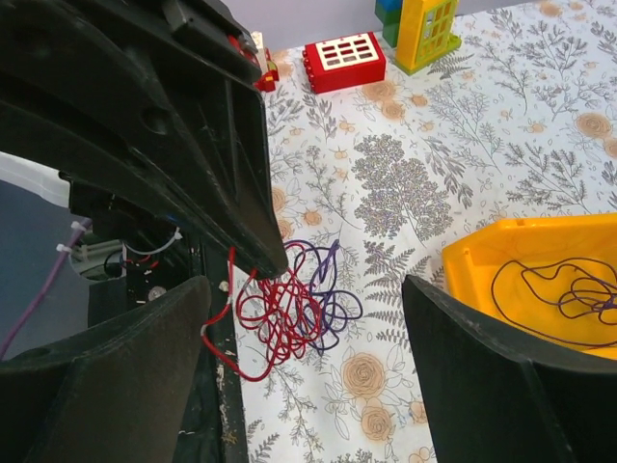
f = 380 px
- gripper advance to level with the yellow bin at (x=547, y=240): 13.4 centimeters.
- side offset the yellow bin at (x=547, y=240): Right: 21.6 centimeters.
